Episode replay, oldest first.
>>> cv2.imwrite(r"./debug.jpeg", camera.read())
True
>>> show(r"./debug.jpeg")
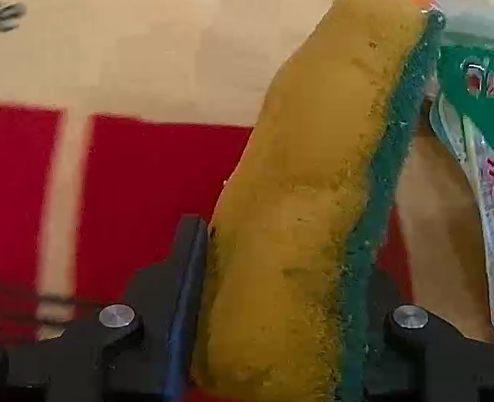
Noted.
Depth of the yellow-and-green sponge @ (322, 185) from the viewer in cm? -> The camera sees the yellow-and-green sponge @ (322, 185) at a depth of 8.9cm.
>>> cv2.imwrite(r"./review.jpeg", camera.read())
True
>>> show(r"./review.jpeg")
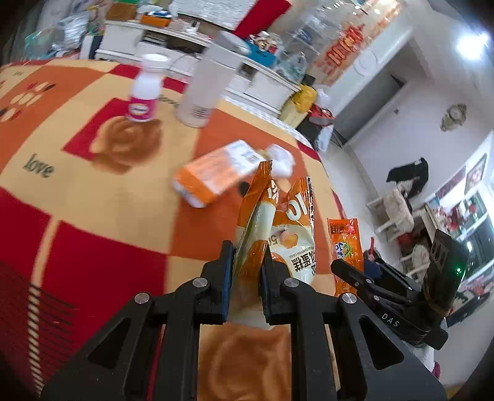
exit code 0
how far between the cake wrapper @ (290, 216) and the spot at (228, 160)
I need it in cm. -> Going straight from the cake wrapper @ (290, 216) to the spot at (228, 160) covers 15.5cm.
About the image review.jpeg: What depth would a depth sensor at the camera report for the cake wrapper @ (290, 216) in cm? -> Seen from the camera, the cake wrapper @ (290, 216) lies at a depth of 13.9cm.
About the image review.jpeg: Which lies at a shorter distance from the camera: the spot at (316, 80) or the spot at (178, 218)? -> In the comparison between the spot at (316, 80) and the spot at (178, 218), the closer to the camera is the spot at (178, 218).
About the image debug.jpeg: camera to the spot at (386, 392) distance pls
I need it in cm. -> From the lens, the spot at (386, 392) is about 7.1cm away.
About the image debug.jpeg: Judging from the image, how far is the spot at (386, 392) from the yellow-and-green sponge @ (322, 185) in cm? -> The actual distance between the spot at (386, 392) and the yellow-and-green sponge @ (322, 185) is close to 4.1cm.
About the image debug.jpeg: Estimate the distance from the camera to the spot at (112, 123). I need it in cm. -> The distance from the camera to the spot at (112, 123) is 18.0cm.
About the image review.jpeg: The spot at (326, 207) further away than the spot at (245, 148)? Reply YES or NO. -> YES.
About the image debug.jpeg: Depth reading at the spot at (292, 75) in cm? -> The z-distance from the camera to the spot at (292, 75) is 9.8cm.
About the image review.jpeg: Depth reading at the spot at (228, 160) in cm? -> The distance from the camera to the spot at (228, 160) is 26.6cm.
